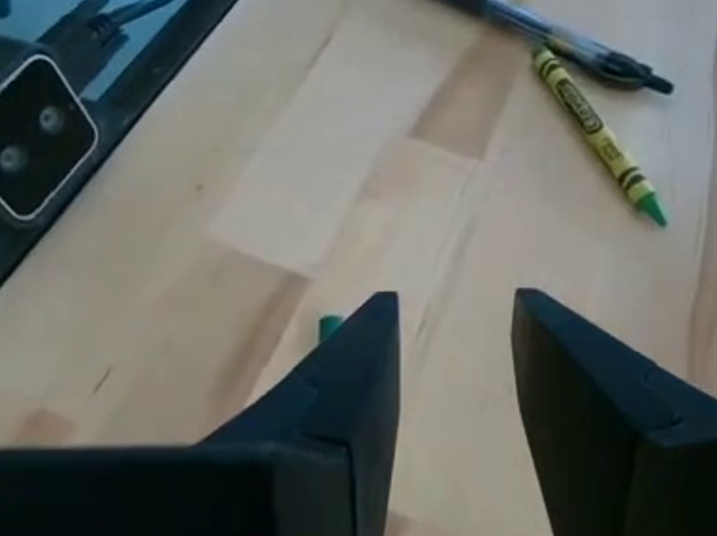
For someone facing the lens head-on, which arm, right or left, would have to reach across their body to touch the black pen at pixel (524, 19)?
Right
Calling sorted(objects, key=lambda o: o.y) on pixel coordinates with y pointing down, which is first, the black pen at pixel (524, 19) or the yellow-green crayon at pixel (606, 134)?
The black pen
